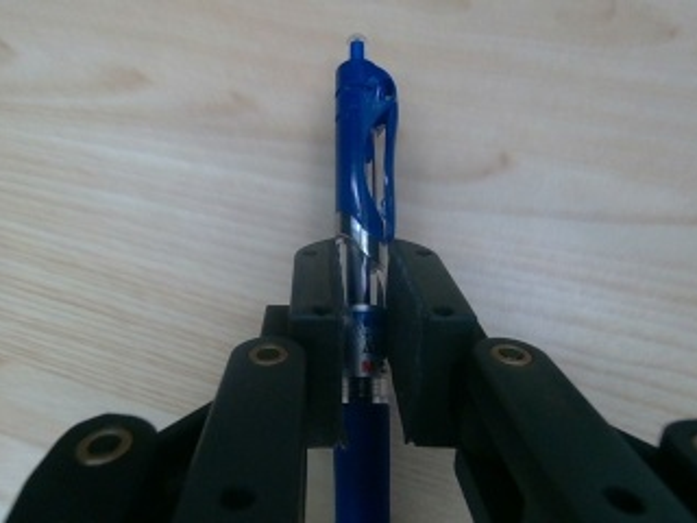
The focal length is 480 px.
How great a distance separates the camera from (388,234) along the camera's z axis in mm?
102

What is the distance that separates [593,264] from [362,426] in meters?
0.084

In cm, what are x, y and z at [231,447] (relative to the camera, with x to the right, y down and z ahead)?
(-1.3, 2.1, 5.3)

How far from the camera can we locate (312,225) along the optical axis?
0.134 metres

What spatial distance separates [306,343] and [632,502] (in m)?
0.046

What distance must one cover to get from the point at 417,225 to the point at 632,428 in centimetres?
7.3

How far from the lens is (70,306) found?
4.87 inches

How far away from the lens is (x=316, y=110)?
148 mm

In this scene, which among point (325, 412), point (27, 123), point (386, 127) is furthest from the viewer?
point (27, 123)

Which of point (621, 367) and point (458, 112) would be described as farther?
point (458, 112)

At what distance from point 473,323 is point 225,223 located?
0.082 m

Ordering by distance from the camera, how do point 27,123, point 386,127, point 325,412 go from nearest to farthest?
point 325,412 → point 386,127 → point 27,123

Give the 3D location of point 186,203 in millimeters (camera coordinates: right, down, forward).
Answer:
(-47, -17, 135)

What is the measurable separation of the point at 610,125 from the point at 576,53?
0.028 meters

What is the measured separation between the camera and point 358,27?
159mm

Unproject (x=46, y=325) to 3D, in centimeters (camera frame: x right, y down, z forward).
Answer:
(-8.1, 1.7, 12.2)

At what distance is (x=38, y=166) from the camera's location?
138 millimetres

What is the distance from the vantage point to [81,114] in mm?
144

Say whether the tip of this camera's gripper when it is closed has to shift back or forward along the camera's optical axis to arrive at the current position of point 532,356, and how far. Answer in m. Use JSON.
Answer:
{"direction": "back", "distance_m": 0.039}

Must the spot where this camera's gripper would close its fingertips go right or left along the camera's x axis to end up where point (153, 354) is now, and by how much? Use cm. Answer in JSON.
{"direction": "left", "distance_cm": 5.2}

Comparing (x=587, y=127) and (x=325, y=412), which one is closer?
(x=325, y=412)

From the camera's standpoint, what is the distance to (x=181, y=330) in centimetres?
12.3

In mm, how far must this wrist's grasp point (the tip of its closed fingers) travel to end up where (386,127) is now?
39

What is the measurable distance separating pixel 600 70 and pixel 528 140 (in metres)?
0.037

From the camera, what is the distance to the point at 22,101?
0.477 ft

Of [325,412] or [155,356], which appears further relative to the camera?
[155,356]

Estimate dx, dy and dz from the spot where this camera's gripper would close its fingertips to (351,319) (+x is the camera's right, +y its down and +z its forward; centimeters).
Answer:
(0.0, 0.5, -1.8)
